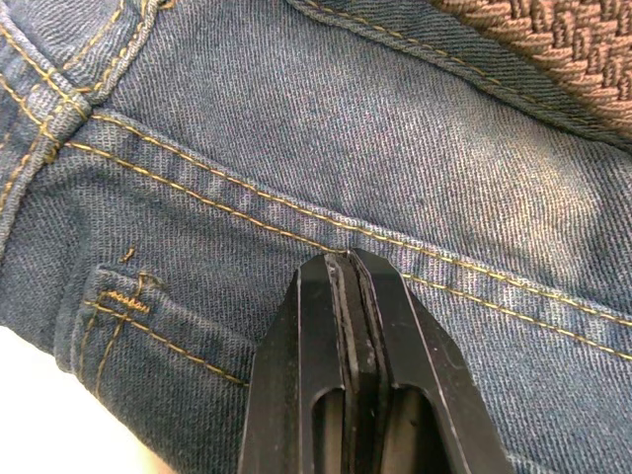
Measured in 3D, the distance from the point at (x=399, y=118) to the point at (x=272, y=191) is 3.8 centimeters.
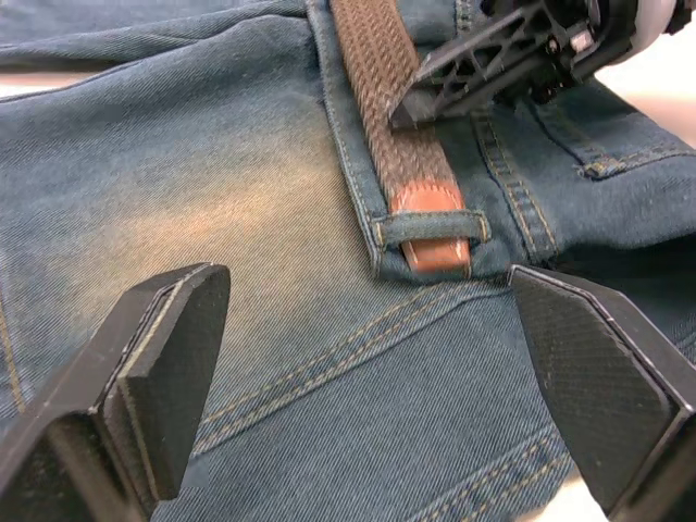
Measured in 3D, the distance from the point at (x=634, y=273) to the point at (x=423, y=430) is 11.7 centimeters.
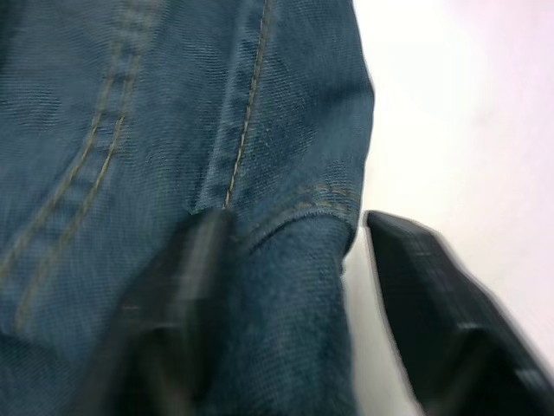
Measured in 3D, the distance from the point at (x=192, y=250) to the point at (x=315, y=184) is 5.1 centimeters.
